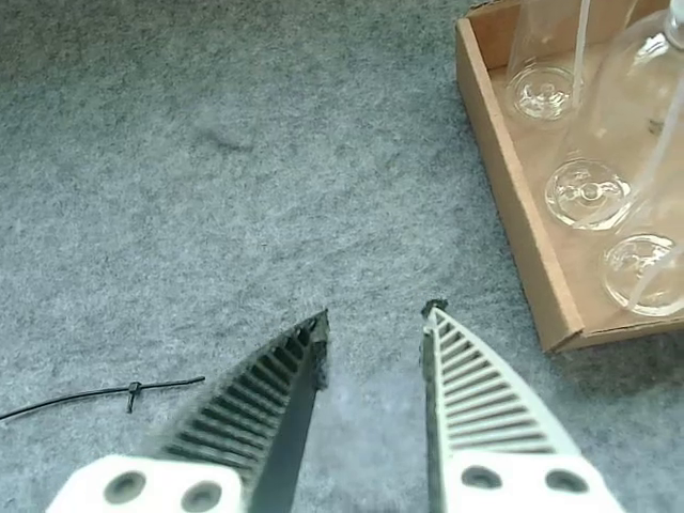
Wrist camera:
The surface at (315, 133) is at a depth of 26 cm.
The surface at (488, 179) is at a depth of 23 cm.
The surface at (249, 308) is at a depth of 23 cm.
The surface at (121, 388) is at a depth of 23 cm.
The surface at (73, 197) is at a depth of 28 cm.
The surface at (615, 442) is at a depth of 19 cm.
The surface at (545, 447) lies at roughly 8 cm from the camera.
